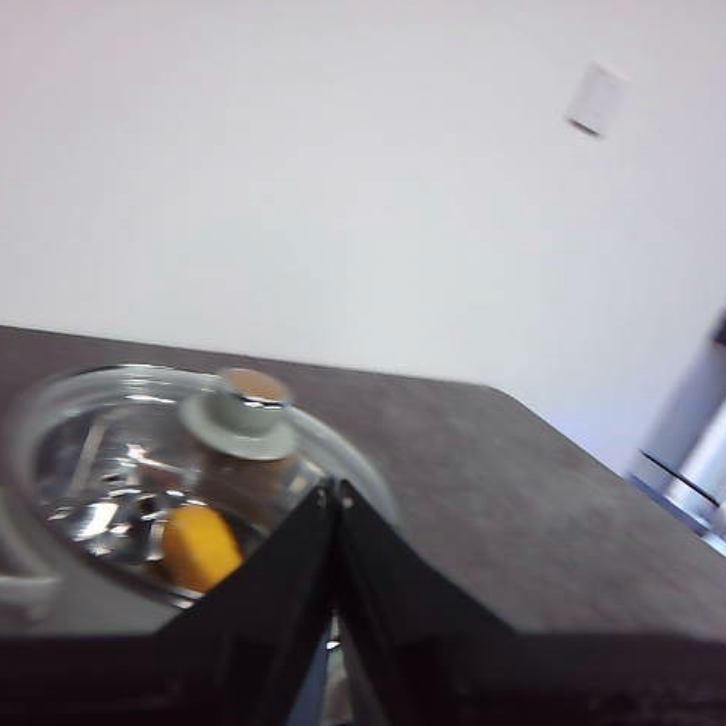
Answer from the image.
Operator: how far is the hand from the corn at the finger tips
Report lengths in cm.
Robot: 31.3 centimetres
